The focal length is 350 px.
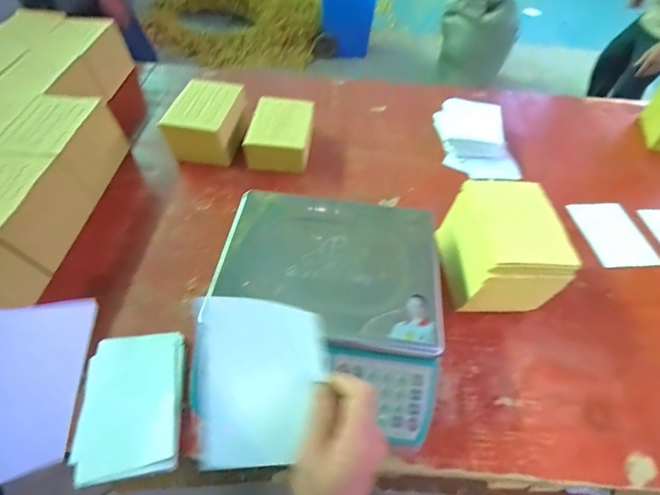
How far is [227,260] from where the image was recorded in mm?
476

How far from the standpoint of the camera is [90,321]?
27.4 cm

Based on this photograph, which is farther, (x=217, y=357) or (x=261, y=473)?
(x=261, y=473)

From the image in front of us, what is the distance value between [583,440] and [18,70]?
1.159m

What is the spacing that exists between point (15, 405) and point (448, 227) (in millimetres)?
548

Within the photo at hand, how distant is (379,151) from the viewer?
0.804 metres

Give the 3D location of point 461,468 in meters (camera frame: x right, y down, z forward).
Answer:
(0.161, 0.271, 0.430)

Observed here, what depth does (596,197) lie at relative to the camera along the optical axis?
764mm

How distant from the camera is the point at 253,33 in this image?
2.437 metres

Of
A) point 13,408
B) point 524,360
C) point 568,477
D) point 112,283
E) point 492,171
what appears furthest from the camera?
point 492,171

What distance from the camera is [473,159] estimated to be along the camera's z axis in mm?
755

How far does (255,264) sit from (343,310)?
133mm

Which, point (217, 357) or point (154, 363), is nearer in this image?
point (217, 357)

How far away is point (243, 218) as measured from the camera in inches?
20.45

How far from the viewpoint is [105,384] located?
1.541 feet

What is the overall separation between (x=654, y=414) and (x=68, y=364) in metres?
0.680

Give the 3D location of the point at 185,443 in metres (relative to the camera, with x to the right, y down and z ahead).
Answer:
(-0.175, 0.239, 0.428)

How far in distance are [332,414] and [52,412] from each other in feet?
0.741

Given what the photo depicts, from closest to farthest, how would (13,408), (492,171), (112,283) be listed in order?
(13,408)
(112,283)
(492,171)

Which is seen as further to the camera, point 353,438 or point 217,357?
point 217,357

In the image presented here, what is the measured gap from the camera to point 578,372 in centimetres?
50.2

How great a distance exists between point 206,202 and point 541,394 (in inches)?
24.66

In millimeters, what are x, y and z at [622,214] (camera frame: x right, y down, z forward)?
(569, -64, 684)
